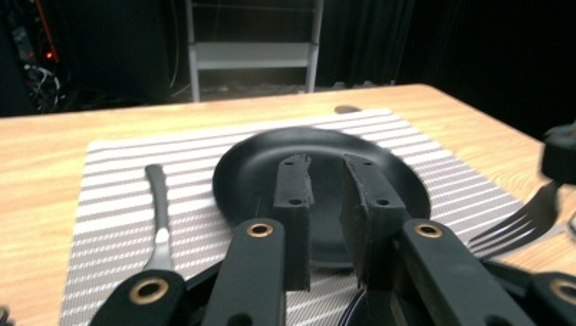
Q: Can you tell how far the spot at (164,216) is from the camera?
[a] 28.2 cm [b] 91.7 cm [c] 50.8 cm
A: a
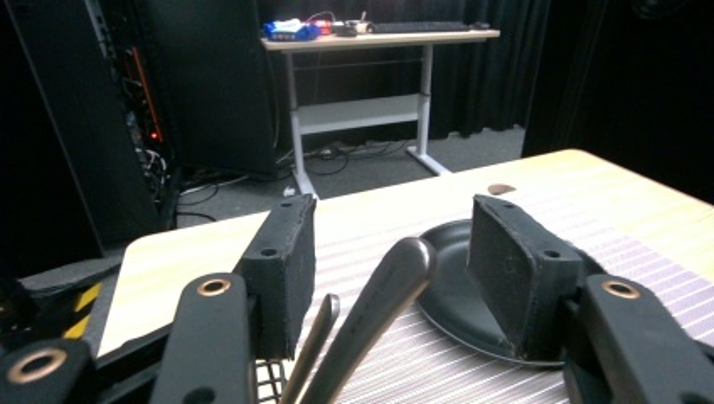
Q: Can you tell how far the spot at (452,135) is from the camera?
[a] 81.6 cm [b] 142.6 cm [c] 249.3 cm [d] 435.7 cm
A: c
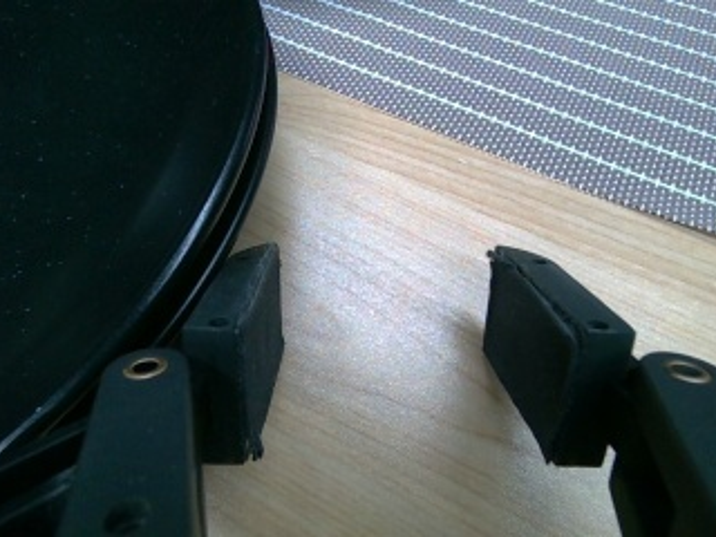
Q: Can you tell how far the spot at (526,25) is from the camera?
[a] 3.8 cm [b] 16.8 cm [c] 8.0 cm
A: b
